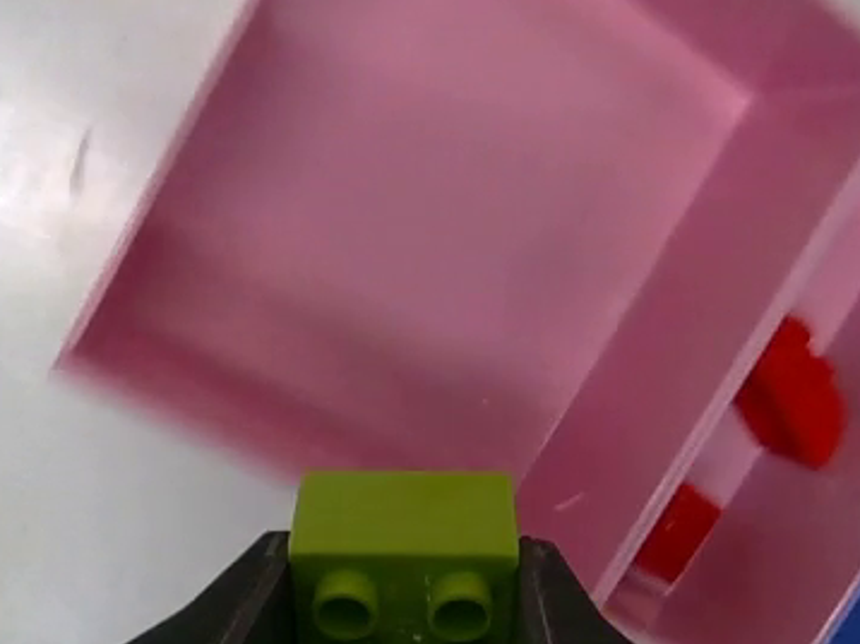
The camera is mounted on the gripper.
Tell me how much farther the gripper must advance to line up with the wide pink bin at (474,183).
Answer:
The wide pink bin at (474,183): 16.2 centimeters.
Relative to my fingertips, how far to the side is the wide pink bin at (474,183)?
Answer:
Looks like 1.9 centimeters to the right.
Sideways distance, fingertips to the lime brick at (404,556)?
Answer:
Probably 0.3 centimeters to the right.
